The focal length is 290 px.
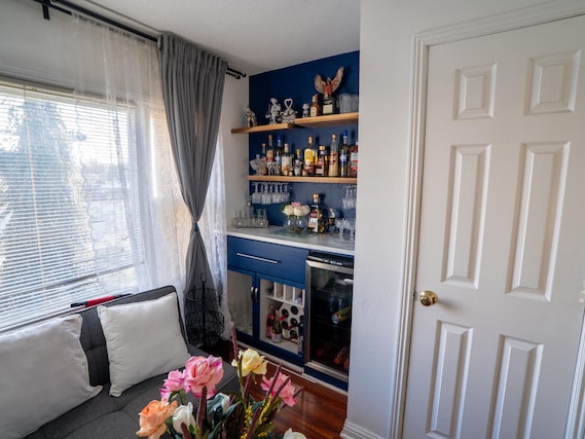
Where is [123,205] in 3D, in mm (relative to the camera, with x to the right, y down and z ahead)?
(-1076, -92, 1838)

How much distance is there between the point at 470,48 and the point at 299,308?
2022mm

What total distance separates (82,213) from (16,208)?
0.29 meters

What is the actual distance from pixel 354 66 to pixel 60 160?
2048 mm

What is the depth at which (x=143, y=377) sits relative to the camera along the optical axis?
1481 mm

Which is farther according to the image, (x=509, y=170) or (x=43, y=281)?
(x=43, y=281)

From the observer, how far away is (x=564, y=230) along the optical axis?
1.12 metres

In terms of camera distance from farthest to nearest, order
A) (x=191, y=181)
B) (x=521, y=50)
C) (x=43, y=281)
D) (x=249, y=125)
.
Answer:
(x=249, y=125) → (x=191, y=181) → (x=43, y=281) → (x=521, y=50)

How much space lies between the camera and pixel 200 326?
233cm

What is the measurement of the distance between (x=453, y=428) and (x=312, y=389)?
96cm

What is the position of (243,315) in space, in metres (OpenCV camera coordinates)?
(-0.49, 0.94, 2.84)

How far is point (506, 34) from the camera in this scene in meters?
1.14

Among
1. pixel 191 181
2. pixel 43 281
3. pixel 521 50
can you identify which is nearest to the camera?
pixel 521 50

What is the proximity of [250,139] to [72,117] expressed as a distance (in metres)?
1.45

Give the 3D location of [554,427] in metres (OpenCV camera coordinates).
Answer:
(1.08, 0.85, 1.20)

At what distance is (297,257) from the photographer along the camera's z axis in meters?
2.10

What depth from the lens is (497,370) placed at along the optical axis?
129 centimetres

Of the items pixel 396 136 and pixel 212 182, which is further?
pixel 212 182

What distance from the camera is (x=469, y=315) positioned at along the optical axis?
131 cm

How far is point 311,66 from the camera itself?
241 centimetres

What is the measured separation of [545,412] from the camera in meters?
1.21

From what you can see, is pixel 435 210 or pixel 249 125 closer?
pixel 435 210

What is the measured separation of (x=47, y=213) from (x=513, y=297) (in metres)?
2.35
